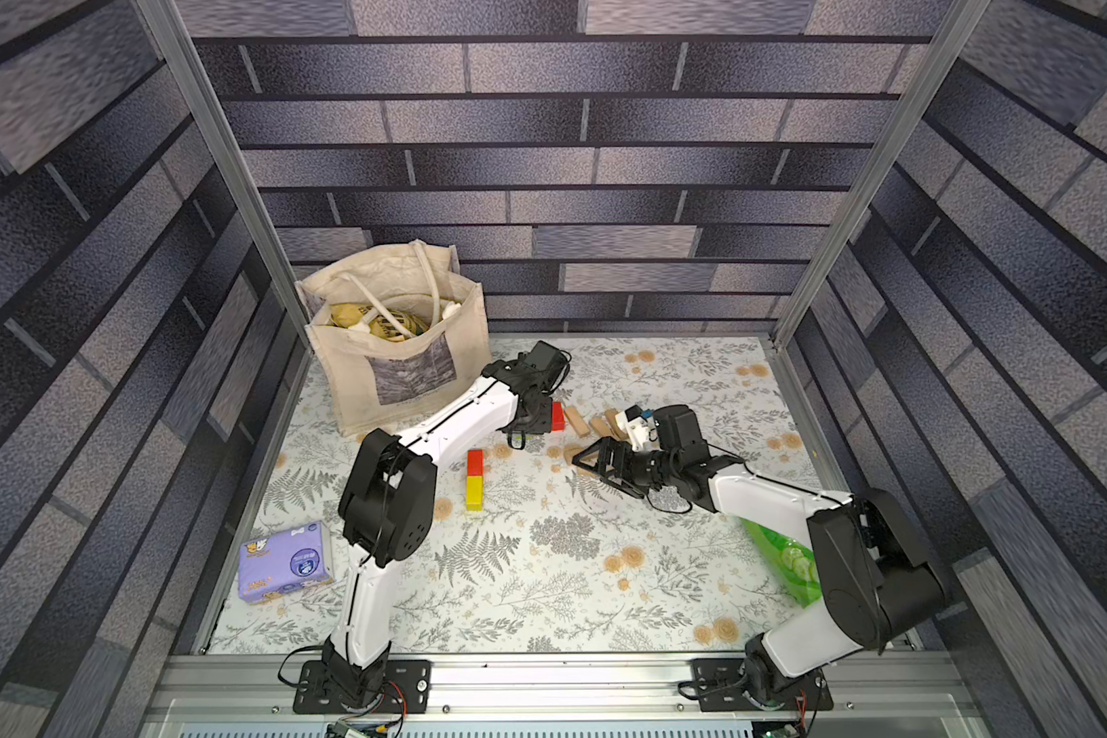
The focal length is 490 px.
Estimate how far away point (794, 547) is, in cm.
81.3
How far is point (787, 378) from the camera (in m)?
1.208
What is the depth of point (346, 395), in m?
0.981
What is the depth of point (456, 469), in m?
1.000
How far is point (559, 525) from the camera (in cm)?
92.3
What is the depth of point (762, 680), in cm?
66.5
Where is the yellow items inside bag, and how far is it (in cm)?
(341, 315), 92.3 cm
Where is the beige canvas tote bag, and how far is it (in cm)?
(393, 325), 91.0 cm
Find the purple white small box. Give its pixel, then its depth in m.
(298, 557), 0.826 m
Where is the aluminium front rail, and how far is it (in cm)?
(530, 685), 77.1 cm
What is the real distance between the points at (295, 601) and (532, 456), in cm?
49.7
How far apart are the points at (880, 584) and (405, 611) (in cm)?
68.1
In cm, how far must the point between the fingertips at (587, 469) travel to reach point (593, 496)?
9.3
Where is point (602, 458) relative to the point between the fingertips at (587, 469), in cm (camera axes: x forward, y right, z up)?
-9.6, 1.3, 3.4
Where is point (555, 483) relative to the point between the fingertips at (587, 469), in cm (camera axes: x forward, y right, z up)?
8.8, -5.2, -4.4
